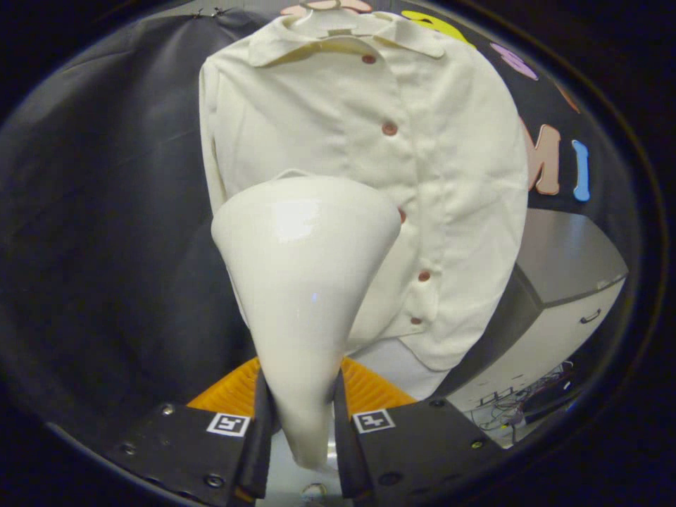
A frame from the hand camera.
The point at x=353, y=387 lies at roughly 10 cm from the camera.
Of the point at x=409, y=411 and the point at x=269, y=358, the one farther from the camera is the point at x=269, y=358.
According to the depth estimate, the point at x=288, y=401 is 9 cm from the camera.
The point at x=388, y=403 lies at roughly 8 cm from the camera.
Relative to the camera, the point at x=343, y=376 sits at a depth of 11 cm.
